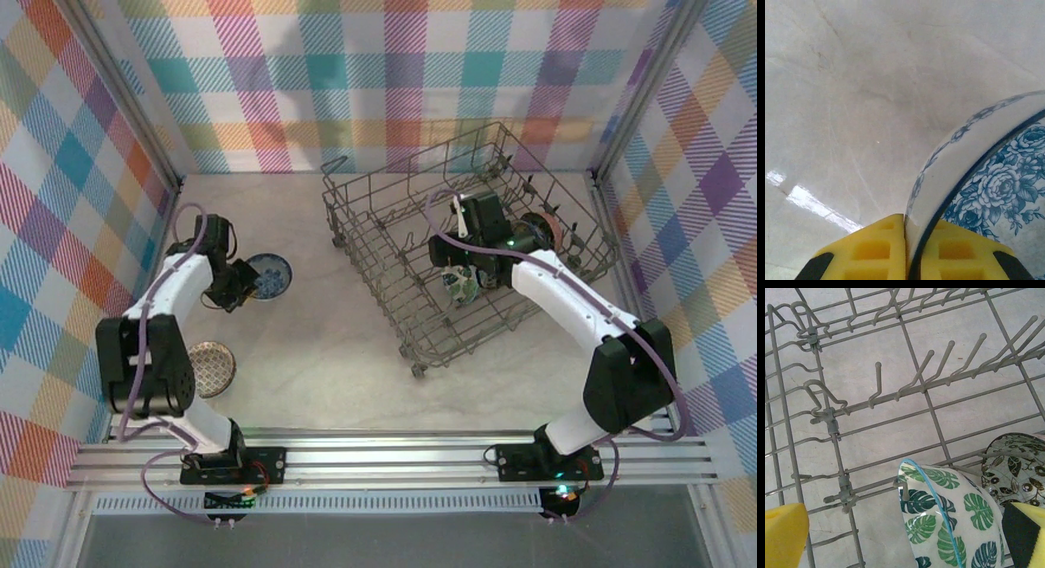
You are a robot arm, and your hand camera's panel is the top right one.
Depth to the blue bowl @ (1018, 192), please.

0.124 metres

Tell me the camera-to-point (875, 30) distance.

0.127 metres

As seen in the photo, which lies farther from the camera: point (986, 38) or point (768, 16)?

point (986, 38)

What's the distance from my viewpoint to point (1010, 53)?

0.150 metres

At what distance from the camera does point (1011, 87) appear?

0.158 metres

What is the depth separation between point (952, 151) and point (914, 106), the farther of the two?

0.077 metres

